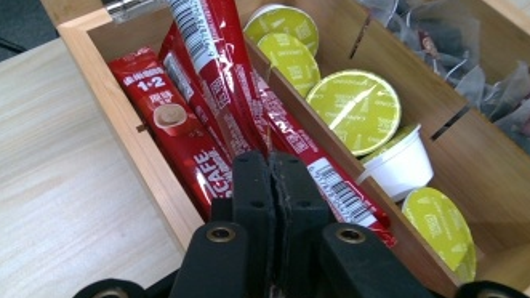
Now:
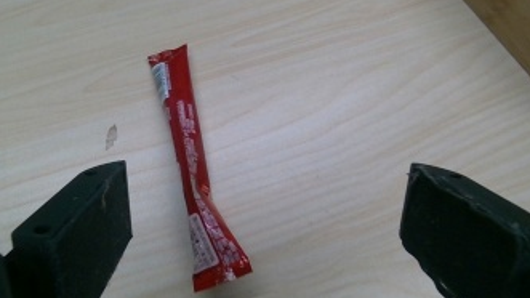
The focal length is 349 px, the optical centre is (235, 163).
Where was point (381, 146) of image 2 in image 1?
out of view
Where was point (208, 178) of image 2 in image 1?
out of view
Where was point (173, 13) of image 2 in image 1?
out of view
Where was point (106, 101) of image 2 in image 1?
out of view
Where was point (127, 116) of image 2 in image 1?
out of view
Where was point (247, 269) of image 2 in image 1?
out of view
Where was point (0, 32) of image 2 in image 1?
out of view
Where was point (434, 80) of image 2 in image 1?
out of view
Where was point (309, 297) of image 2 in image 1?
out of view
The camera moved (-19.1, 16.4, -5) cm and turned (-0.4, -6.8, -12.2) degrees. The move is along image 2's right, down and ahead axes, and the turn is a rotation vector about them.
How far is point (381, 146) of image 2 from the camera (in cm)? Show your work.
Match in image 1: out of view, so can't triangulate
Estimated depth ≈ 20.5 cm
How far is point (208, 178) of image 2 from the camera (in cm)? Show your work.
Match in image 1: out of view, so can't triangulate
Estimated depth ≈ 19.3 cm
